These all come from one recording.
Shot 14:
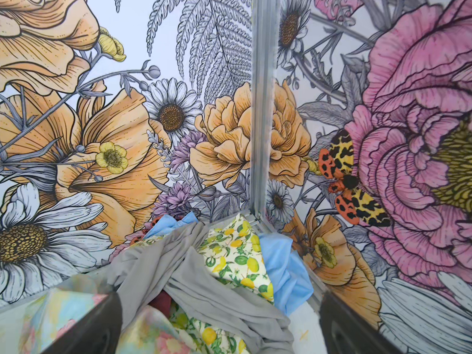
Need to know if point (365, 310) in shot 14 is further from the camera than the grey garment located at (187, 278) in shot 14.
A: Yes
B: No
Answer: A
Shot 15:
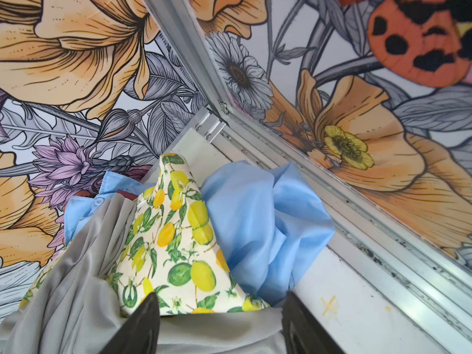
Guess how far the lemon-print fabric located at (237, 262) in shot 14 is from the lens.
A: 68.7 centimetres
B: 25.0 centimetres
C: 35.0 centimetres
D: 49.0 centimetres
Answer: C
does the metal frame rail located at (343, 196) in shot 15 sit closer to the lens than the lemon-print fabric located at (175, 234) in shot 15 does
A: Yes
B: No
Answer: B
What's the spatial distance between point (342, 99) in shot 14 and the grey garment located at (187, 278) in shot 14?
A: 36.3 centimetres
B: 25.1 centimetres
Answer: A
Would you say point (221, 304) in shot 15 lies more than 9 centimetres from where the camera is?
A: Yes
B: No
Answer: A
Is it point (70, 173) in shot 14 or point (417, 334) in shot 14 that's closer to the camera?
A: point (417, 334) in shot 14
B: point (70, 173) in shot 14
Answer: A
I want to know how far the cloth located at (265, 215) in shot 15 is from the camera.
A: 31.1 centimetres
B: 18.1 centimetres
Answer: B
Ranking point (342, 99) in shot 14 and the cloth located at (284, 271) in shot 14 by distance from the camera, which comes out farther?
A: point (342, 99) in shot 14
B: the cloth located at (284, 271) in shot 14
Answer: B
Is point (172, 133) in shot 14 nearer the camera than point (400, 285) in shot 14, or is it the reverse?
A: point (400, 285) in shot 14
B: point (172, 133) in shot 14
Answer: A
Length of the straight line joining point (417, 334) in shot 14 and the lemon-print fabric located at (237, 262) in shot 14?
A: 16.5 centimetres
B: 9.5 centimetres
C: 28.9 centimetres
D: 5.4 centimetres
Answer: C
